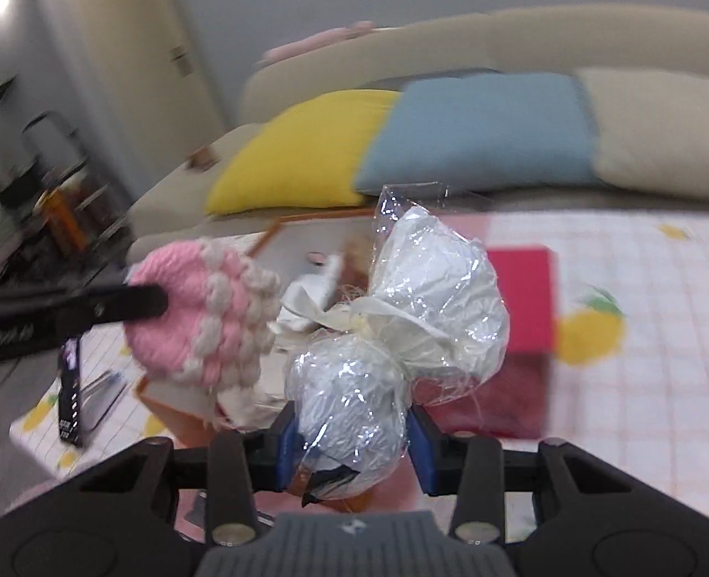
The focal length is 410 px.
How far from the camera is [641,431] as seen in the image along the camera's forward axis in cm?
29.4

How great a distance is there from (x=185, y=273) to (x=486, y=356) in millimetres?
174

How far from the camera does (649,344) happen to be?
1.172 feet

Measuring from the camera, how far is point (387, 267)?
0.488ft

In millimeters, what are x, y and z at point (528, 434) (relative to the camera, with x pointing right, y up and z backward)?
(161, -133, -345)

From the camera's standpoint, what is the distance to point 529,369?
0.304 m

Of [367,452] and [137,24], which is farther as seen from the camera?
[137,24]

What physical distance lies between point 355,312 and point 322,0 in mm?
1638

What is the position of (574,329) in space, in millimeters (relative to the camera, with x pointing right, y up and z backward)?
(241, -42, -410)

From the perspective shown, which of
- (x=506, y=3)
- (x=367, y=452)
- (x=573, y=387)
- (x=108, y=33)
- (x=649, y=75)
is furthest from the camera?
(x=108, y=33)

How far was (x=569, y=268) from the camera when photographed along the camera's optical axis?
48.3 cm

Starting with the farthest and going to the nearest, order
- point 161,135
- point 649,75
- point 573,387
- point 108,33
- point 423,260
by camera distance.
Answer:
point 161,135
point 108,33
point 649,75
point 573,387
point 423,260

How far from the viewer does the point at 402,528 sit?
0.180 ft

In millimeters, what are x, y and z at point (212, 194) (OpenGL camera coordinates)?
(-357, 239, -991)

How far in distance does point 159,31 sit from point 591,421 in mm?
3324

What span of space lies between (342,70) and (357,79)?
75 mm

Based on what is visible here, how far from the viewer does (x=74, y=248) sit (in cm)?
247.5

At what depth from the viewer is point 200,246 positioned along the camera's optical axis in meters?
0.237

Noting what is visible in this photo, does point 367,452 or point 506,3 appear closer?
point 367,452

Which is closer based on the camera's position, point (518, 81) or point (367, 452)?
point (367, 452)

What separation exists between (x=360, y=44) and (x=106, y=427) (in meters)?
1.371

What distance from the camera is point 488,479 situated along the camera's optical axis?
0.071m

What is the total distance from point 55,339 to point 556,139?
2.298 feet
